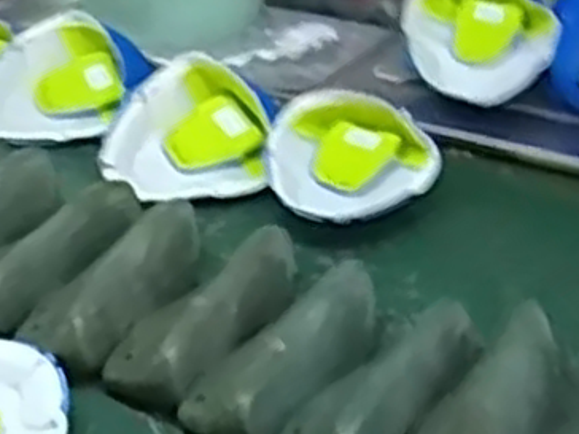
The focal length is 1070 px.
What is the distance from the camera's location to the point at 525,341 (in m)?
0.81

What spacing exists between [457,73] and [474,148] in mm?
96

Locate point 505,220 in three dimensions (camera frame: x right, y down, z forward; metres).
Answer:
(0.225, 0.003, 1.108)

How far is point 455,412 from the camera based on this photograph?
31.03 inches

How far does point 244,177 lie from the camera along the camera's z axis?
1.19 meters

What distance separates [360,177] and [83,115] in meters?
0.40

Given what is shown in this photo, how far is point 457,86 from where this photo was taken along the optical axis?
1.27 meters

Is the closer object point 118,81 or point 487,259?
point 487,259

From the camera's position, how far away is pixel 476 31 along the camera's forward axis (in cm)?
129.9

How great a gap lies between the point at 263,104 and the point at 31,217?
288 mm

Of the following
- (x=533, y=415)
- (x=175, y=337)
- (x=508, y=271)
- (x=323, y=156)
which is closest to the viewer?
(x=533, y=415)

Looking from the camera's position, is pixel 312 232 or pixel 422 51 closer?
pixel 312 232

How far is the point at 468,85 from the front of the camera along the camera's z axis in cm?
127.3

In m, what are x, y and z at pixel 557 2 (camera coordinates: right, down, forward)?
(0.345, -0.277, 1.368)

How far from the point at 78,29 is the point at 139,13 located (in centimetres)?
12.8

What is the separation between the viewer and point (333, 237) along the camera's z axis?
106.3 centimetres

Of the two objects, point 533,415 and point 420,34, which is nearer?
point 533,415

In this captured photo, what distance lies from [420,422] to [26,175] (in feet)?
1.67

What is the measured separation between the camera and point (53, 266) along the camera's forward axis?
984mm

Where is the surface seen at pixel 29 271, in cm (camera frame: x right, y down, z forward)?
(-23.3, 4.9, 97.6)

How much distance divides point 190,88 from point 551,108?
413mm

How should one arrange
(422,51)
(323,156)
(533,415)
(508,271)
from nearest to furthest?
1. (533,415)
2. (508,271)
3. (323,156)
4. (422,51)

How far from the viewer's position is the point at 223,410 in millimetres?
811
